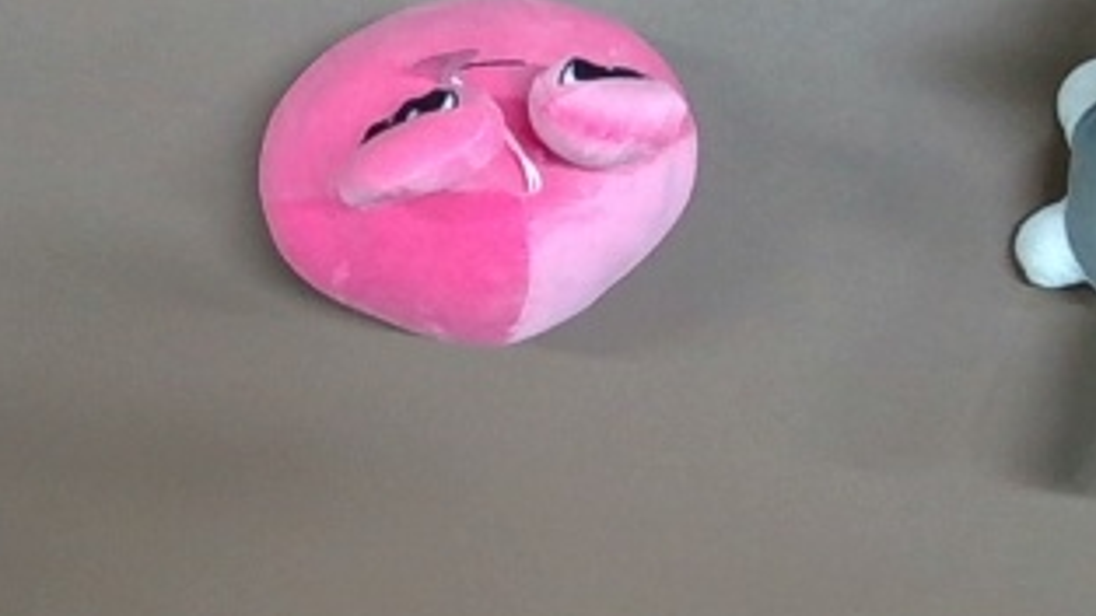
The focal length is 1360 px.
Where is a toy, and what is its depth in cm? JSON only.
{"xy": [470, 169], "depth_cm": 48.0}
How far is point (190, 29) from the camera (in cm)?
65.4
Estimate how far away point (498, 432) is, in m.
0.685
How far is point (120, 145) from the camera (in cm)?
66.4
